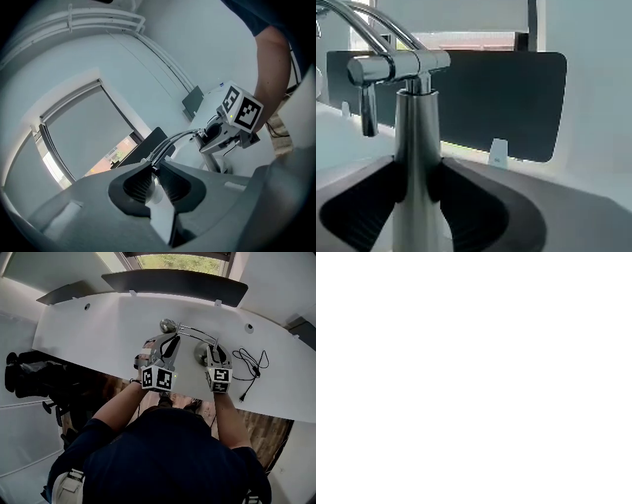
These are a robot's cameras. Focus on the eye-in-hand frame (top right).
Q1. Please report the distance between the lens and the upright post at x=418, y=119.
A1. Its depth is about 8.5 centimeters.

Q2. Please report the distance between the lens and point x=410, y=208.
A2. Its depth is about 10.3 centimeters.

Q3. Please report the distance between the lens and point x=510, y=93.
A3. Its depth is about 39.1 centimeters.

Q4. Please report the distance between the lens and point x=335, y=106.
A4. Its depth is about 59.3 centimeters.

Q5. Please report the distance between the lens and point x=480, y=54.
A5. Its depth is about 37.8 centimeters.

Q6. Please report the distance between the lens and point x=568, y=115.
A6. Its depth is about 44.7 centimeters.

